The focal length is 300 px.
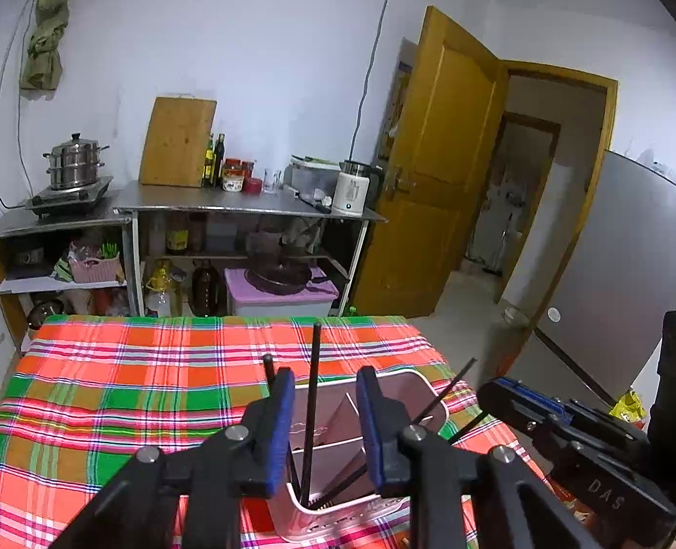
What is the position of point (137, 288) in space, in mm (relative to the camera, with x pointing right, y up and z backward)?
(-807, -42, -1009)

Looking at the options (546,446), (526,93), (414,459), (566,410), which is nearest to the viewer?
(414,459)

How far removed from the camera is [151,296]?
1.20 meters

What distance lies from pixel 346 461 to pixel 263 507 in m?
0.11

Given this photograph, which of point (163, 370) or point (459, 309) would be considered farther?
point (459, 309)

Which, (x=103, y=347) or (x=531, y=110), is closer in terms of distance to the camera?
(x=103, y=347)

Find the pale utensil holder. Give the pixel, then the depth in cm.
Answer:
(418, 392), 26.4 cm

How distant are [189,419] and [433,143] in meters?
1.63

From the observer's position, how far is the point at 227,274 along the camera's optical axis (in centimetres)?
140.9

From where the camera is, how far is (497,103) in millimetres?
1533

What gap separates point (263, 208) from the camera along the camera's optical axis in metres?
1.13

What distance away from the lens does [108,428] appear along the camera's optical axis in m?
0.23

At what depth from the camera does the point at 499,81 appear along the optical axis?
144.8 centimetres

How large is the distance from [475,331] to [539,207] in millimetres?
1449

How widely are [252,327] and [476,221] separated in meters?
3.39

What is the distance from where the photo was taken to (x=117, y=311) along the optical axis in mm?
1092

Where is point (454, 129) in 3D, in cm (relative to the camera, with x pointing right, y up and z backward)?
(67.3, 84.0, -148.3)

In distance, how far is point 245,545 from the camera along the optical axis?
0.18m

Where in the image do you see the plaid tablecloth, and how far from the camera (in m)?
(134, 378), 0.322 m
